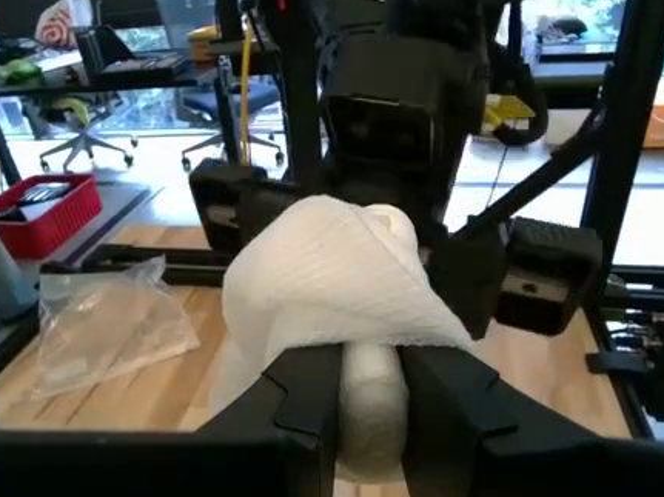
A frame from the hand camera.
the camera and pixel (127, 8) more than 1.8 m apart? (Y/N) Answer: Y.
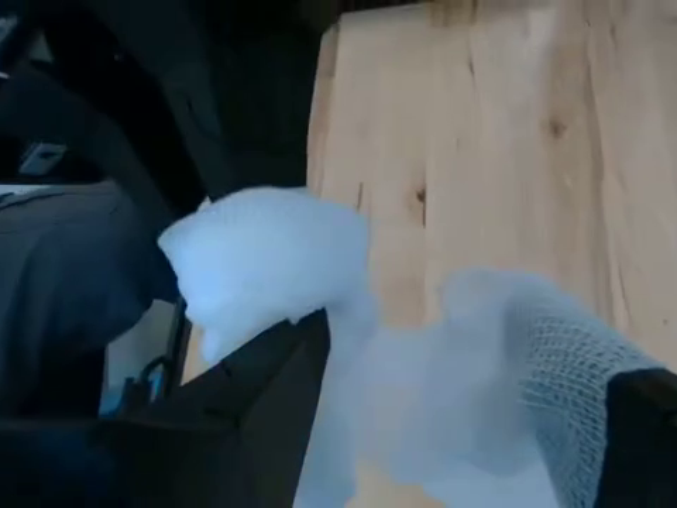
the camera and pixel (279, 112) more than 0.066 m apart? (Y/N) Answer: Y.
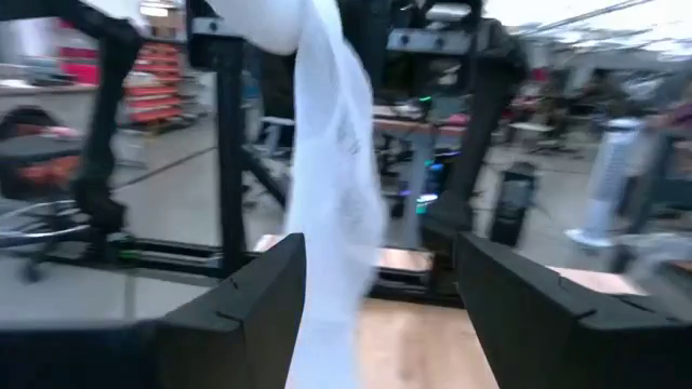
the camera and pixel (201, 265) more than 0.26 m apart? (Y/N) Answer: Y.
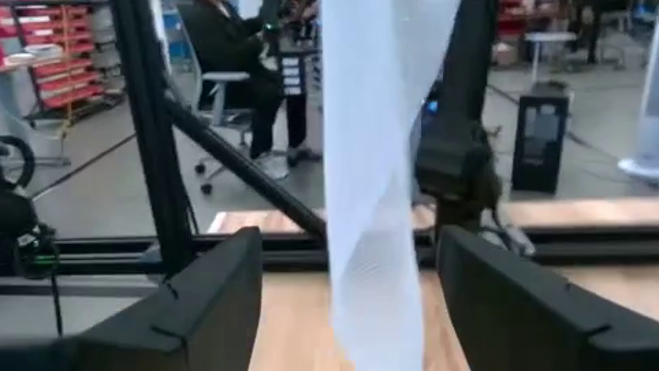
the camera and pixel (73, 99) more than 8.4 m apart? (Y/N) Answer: N.
